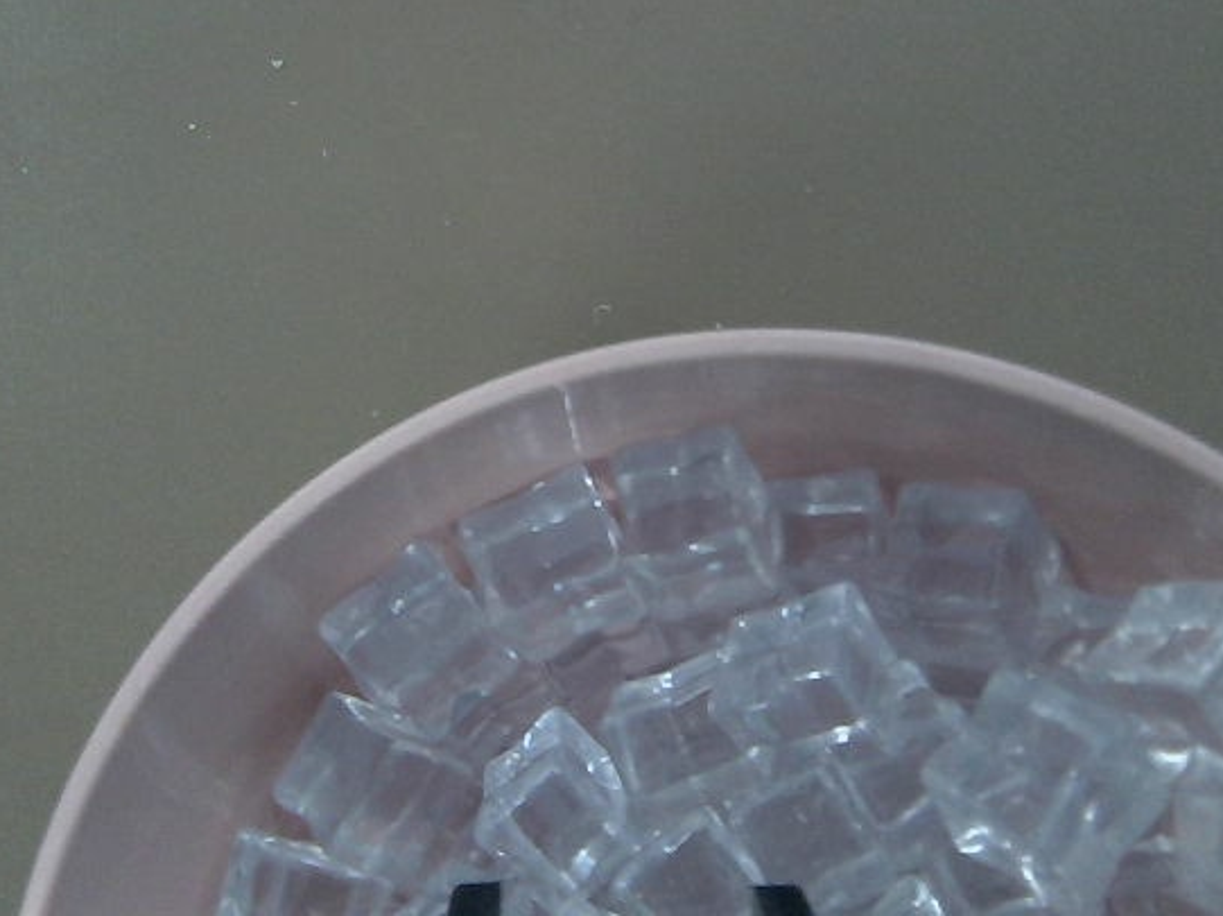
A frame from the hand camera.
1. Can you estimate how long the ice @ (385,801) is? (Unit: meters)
0.034 meters.
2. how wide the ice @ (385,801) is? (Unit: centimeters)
2.3 centimeters.
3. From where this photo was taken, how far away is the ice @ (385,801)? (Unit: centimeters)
17.3 centimeters.
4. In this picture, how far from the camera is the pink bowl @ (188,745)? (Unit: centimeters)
15.3 centimeters.
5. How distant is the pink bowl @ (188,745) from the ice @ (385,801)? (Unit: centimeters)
3.6 centimeters.
